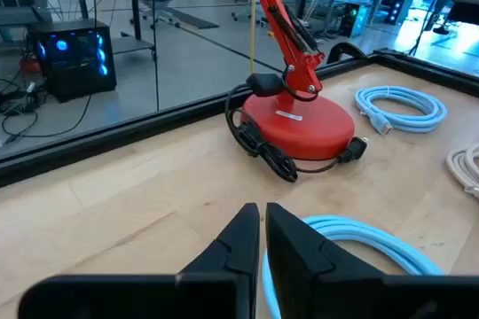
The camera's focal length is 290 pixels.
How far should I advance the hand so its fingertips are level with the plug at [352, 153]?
8.5in in the pointing direction.
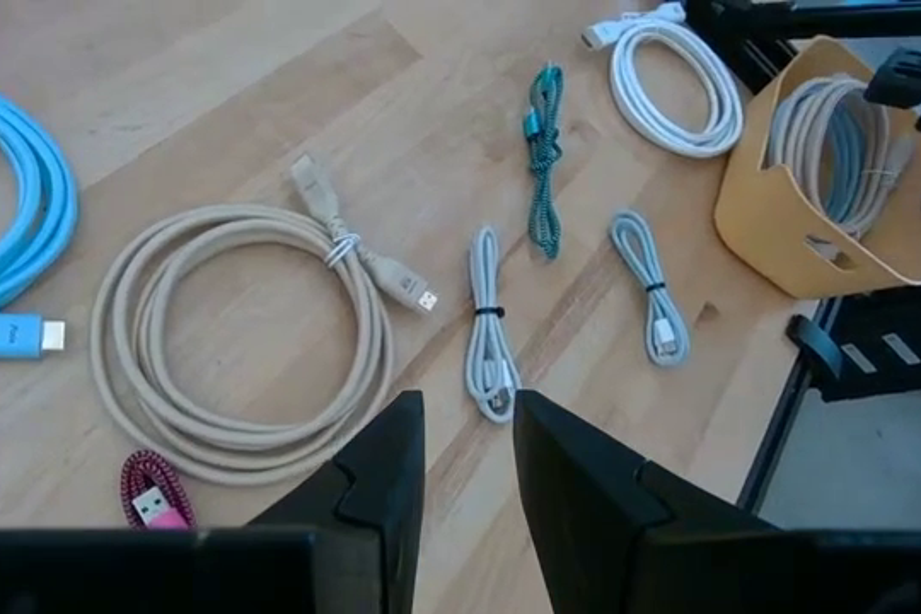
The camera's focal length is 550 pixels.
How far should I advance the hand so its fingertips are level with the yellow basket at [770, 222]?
12.3in in the pointing direction.
